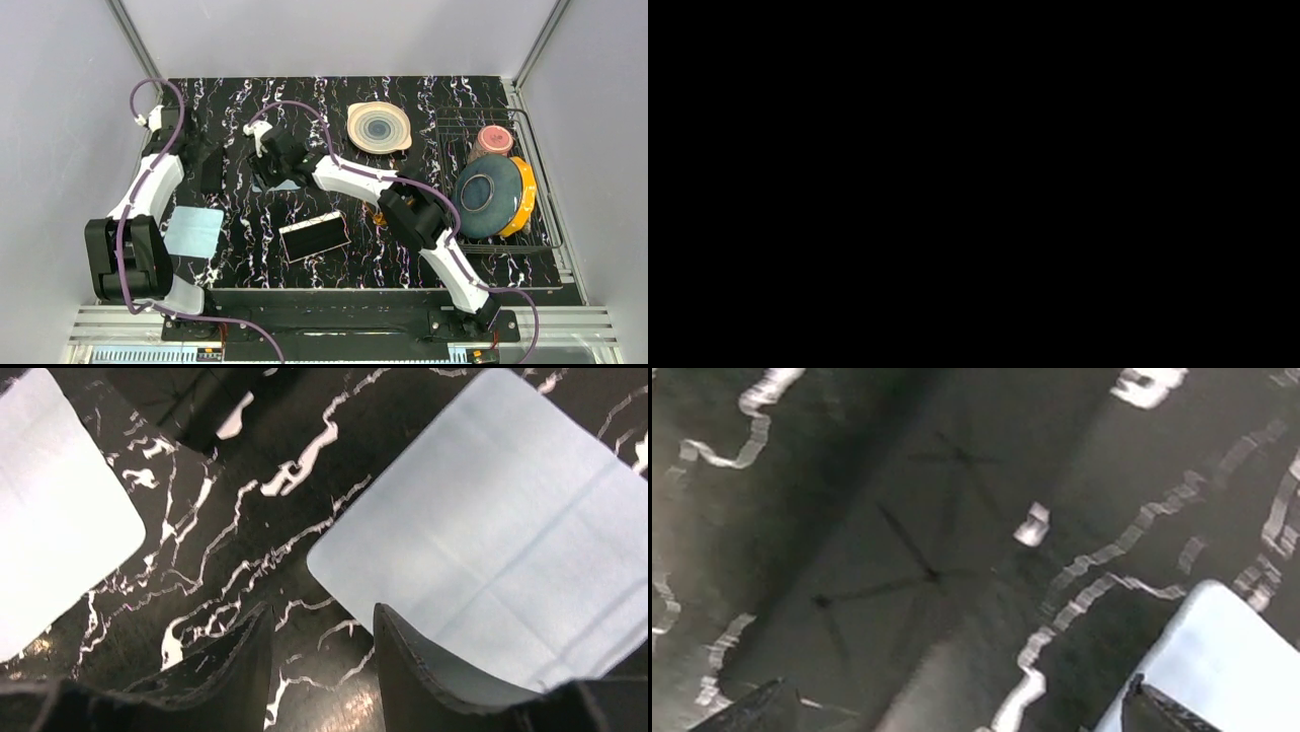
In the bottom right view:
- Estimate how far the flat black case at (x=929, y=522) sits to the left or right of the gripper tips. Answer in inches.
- The left-right offset of the flat black case at (x=929, y=522) with respect to the end effector is 0.4 inches left.
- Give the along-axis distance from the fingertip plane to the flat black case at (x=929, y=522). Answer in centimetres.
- In the pointing direction, the distance still to close between the jaws and the flat black case at (x=929, y=522) is 8.7 centimetres.
